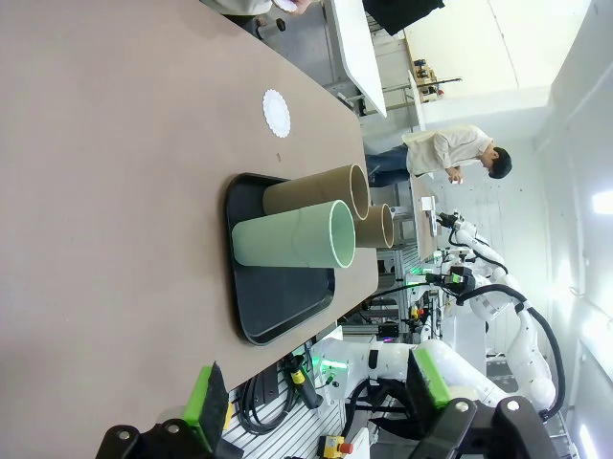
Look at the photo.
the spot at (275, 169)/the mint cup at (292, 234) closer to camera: the mint cup at (292, 234)
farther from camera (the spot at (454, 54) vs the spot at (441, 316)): the spot at (454, 54)
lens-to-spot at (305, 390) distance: 33 inches
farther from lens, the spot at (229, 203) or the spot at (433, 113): the spot at (433, 113)
